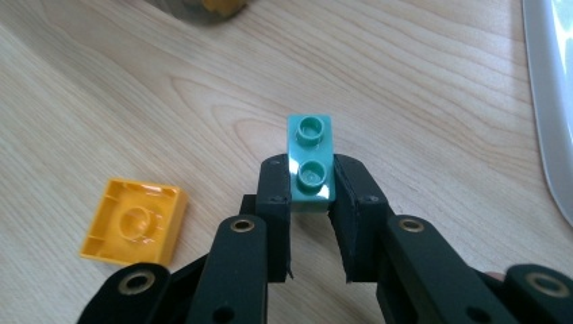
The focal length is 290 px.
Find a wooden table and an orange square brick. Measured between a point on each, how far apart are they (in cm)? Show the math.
Wooden table: at (418, 101), depth ~ 13.5 cm
Orange square brick: at (135, 222), depth ~ 11.6 cm
Offset across the image ~ 13.1 cm
Depth offset = 13.5 - 11.6 = 1.9 cm
Straight-line distance = sqrt(offset across the image**2 + depth offset**2) = sqrt(13.1**2 + 1.9**2) = 13.2 cm
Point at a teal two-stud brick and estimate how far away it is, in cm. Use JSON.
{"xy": [310, 162], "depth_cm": 8.9}
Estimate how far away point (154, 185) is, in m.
0.115
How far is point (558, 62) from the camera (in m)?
0.125
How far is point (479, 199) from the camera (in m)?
0.116
